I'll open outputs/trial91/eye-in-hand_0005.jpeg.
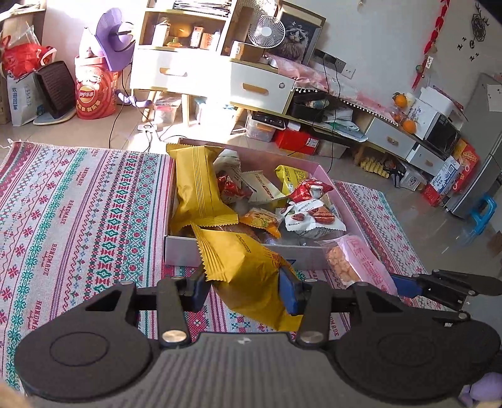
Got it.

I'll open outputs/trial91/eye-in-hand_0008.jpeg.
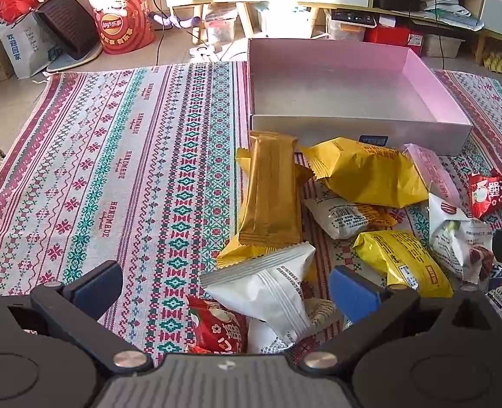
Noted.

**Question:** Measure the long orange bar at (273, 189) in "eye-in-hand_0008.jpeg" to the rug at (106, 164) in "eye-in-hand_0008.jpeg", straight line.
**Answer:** 0.190 m

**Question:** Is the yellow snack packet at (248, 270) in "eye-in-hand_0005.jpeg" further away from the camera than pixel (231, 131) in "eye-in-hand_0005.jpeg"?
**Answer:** No

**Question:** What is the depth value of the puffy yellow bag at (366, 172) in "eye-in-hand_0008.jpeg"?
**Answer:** 0.241 m

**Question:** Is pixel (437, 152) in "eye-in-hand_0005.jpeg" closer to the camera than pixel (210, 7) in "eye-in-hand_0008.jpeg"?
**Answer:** No

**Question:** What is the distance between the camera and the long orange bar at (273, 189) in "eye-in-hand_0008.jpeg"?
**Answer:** 0.233 m

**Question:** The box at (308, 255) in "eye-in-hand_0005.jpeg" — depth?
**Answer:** 0.249 m

